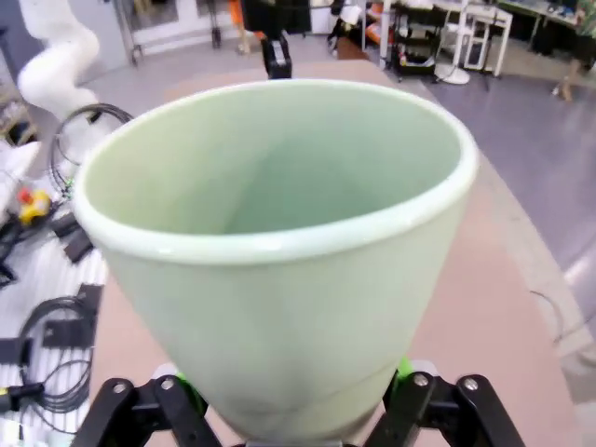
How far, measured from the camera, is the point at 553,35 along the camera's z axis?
10.137 ft

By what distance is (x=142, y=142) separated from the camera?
8.8cm

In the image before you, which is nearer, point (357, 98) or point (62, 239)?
point (357, 98)

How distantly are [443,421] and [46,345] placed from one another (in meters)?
0.699

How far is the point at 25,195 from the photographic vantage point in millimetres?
660

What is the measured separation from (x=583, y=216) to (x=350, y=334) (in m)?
2.315

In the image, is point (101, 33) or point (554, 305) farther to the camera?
point (101, 33)

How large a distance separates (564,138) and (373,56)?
1888 mm

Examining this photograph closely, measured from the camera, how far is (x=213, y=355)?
6.4cm

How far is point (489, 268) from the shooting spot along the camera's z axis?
41.9cm

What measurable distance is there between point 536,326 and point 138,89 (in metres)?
3.425

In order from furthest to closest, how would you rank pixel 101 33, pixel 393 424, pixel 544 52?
pixel 544 52 → pixel 101 33 → pixel 393 424

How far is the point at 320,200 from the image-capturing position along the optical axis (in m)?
0.120

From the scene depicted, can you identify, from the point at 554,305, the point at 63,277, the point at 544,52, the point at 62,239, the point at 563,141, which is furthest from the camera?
the point at 544,52

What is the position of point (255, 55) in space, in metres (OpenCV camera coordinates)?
(-0.437, -1.822, 3.069)

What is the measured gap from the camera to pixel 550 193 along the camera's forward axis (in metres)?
1.692

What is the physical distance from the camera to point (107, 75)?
10.562 feet

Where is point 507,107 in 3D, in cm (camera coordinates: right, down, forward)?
(174.3, -107.1, 230.9)

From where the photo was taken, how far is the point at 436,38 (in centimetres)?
234.1

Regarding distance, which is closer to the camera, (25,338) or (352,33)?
(25,338)

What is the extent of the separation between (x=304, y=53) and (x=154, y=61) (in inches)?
68.14

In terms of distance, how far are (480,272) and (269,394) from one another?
42.9 centimetres

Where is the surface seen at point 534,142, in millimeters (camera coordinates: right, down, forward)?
(1748, -687, 2014)
